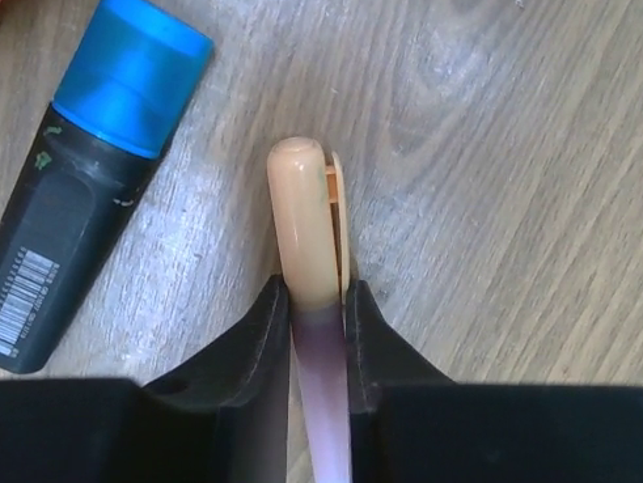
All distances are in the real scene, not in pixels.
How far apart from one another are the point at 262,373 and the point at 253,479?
0.015 meters

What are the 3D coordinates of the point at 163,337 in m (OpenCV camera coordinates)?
(-0.047, 0.029, 0.157)

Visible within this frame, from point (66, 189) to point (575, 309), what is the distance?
153mm

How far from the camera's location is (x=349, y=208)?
0.148 m

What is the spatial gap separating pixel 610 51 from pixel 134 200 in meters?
0.137

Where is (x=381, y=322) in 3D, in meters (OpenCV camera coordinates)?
(0.013, 0.017, 0.106)

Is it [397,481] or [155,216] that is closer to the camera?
[397,481]

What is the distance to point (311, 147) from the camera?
124 mm

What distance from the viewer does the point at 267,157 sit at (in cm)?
12.8

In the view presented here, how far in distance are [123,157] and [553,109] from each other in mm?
116

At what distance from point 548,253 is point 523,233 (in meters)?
0.011

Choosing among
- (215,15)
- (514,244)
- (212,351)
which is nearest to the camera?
(212,351)

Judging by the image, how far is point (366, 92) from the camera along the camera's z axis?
138mm

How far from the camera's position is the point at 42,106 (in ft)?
0.439

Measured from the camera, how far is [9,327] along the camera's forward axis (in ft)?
0.455

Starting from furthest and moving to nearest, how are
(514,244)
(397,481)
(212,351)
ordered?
(514,244) → (212,351) → (397,481)

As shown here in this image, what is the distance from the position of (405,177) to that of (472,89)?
0.100 feet

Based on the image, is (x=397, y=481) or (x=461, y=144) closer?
(x=397, y=481)

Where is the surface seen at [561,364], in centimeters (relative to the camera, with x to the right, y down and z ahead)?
(8.1, 4.2, 17.0)

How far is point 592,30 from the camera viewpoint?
13.6 centimetres

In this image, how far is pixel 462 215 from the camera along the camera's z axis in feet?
0.494

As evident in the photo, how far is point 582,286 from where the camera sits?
6.35 inches
